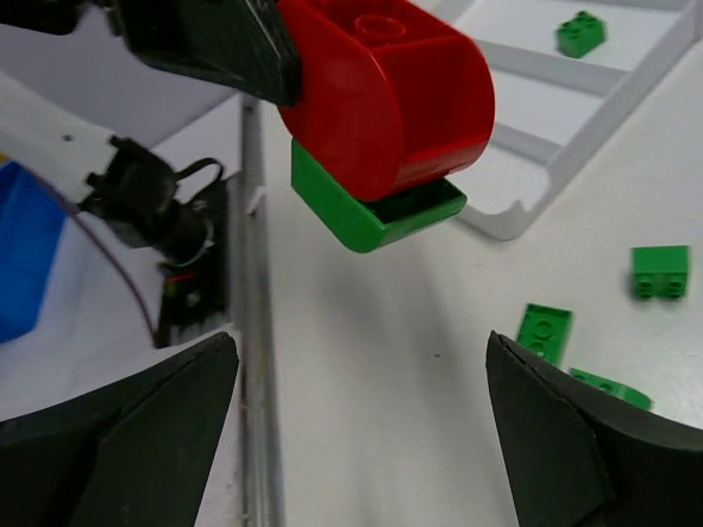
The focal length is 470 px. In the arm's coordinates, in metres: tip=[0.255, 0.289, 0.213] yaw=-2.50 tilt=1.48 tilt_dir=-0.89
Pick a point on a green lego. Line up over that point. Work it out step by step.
Green lego: at (543, 333)
Spot straight below the gripper: (499, 472)
Offset right in the picture ≈ 0.043 m
Offset up in the picture ≈ 0.085 m
Picture right, in the arm's axes = (cos(yaw), sin(yaw)) = (cos(-2.50), sin(-2.50)) = (-0.801, -0.598)
Picture up, in the arm's axes = (-sin(yaw), cos(yaw)) = (0.598, -0.801)
Move = offset right * picture right + offset up * picture up = 0.043 * (-0.801, -0.598) + 0.085 * (0.598, -0.801) = (0.016, -0.094) m
New position = tip + move = (0.255, 0.289) + (0.016, -0.094) = (0.271, 0.195) m
Distance to move = sqrt(0.016^2 + (-0.094)^2) = 0.095 m
Lined up already (within 0.02 m)? 0.095 >= 0.02, so no
